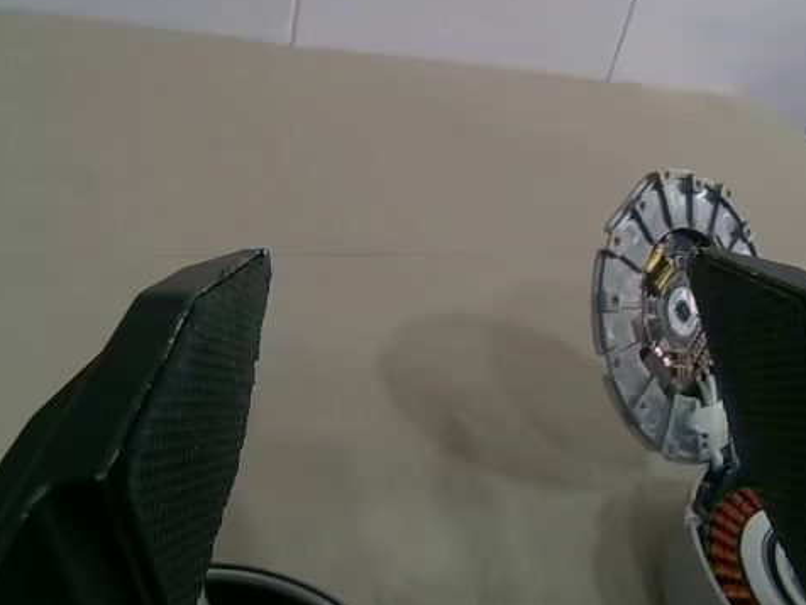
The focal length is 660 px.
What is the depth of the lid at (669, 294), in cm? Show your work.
True size ≈ 8.8 cm
Edges: (648, 445), (687, 171)
Size in pixels = √((687 − 648)² + (445 − 171)²) = 277 px
Distance = focal length × true size ÷ size in pixels = 660 × 8.8 ÷ 277 = 21.0 cm
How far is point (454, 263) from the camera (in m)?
0.339
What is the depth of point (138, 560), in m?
0.061
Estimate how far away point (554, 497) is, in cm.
21.7
